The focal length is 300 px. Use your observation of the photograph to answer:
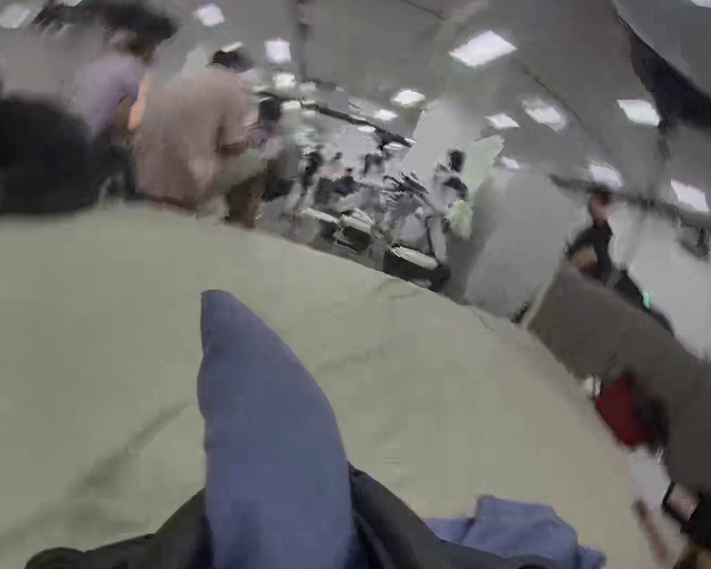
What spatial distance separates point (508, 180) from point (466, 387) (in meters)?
3.131

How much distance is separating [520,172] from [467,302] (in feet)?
5.046

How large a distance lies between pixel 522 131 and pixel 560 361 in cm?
614.8

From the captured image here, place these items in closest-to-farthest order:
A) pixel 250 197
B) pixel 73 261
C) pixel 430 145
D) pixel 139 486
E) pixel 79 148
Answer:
pixel 139 486 < pixel 73 261 < pixel 79 148 < pixel 250 197 < pixel 430 145

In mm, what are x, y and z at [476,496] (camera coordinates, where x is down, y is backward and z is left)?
(227, -268, -149)

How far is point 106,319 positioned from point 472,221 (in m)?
3.732

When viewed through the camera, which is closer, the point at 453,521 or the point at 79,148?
the point at 453,521

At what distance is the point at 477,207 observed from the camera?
3497 mm

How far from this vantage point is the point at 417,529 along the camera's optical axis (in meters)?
0.059

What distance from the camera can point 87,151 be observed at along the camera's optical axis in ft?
1.937

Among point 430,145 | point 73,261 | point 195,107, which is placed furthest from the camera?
point 430,145

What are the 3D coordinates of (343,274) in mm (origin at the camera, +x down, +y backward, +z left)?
(-27, -836, 33)

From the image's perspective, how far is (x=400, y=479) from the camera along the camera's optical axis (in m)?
0.259

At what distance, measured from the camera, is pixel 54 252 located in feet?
1.222

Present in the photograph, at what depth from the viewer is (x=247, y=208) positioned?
7.356 ft

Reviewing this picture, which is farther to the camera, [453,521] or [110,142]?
[110,142]

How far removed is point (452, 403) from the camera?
1.424ft

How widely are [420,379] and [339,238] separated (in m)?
3.327

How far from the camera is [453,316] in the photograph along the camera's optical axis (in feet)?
2.926

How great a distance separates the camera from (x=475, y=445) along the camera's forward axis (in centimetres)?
35.7

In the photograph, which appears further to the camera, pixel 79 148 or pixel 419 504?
pixel 79 148

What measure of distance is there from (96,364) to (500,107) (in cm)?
687.6

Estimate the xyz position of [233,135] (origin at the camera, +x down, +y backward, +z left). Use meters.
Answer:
(-0.684, -1.180, 0.505)
